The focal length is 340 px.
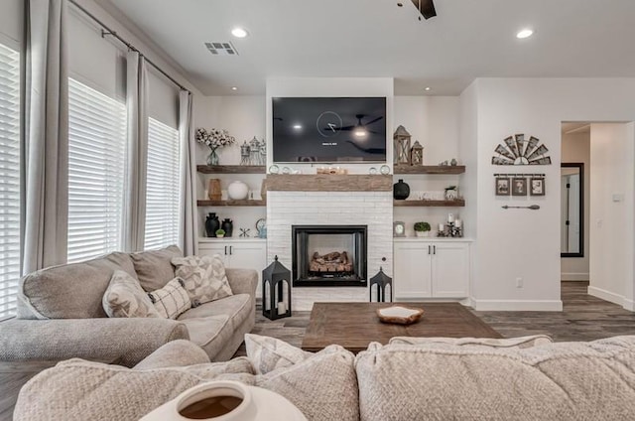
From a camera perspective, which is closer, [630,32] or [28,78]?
[28,78]

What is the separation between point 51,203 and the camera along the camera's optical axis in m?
2.14

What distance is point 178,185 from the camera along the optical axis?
4305mm

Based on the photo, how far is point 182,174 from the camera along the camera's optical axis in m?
4.22

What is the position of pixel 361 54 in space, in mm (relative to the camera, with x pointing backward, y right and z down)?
(-3676, 478, -1693)

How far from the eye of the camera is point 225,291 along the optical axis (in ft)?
10.1

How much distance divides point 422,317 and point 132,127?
116 inches

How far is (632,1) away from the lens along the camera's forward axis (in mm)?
2701

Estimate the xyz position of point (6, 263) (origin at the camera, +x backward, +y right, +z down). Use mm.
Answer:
(-2018, -1849, 316)

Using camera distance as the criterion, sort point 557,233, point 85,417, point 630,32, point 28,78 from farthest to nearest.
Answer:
1. point 557,233
2. point 630,32
3. point 28,78
4. point 85,417

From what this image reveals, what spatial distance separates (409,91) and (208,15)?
296cm

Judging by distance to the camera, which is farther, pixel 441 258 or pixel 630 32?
pixel 441 258

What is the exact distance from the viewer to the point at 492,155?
171 inches

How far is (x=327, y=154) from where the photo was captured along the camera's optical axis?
4.45 metres

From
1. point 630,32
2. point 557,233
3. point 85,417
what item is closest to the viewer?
point 85,417

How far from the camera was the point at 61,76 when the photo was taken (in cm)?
223

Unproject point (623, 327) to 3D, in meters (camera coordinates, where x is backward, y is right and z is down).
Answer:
(-3.73, 3.36, 1.28)

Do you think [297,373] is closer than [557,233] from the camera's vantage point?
Yes

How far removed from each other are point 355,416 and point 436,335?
1695 millimetres

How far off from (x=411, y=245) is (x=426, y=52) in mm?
2337

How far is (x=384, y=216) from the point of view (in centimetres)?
442

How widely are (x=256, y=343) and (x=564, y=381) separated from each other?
2.18 feet

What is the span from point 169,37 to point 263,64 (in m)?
1.03
